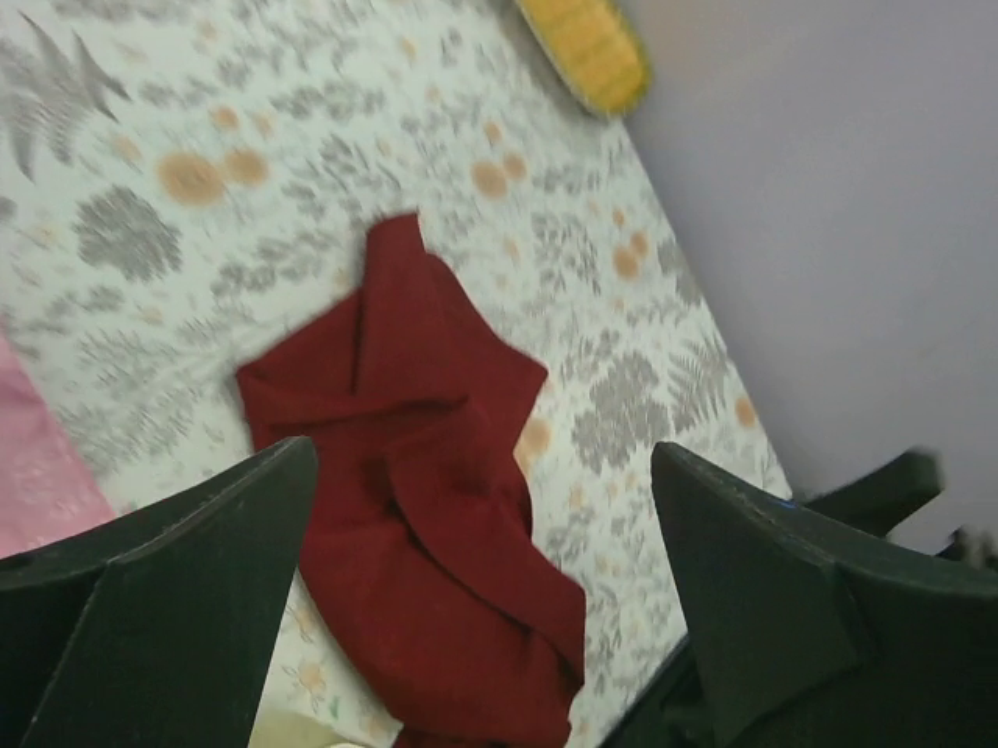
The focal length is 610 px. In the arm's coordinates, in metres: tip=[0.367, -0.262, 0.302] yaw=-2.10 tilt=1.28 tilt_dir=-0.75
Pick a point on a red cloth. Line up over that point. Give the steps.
Red cloth: at (434, 591)
Going straight down, the gripper lands at: (213, 534)
Error right in the picture ≈ 0.137 m
Error up in the picture ≈ -0.032 m
Picture right, in the arm's axes = (cos(yaw), sin(yaw)) = (cos(-2.10), sin(-2.10)) = (-0.505, -0.863)
Picture up, in the arm's axes = (-sin(yaw), cos(yaw)) = (0.863, -0.505)
Move = error right × picture right + error up × picture up = 0.137 × (-0.505, -0.863) + (-0.032) × (0.863, -0.505) = (-0.097, -0.102) m
Goal = tip + move = (0.367, -0.262) + (-0.097, -0.102) = (0.270, -0.364) m
Length of the move = √((-0.097)² + (-0.102)²) = 0.141 m
Lined up already (within 0.02 m)? 0.141 ≥ 0.02, so no
